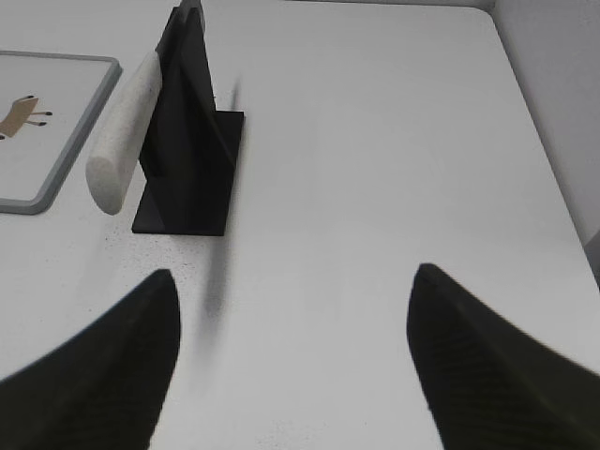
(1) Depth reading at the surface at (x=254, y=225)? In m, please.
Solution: 0.402 m
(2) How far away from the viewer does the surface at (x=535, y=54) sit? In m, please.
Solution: 0.509 m
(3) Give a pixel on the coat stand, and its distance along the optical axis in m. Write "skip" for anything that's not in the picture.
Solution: skip
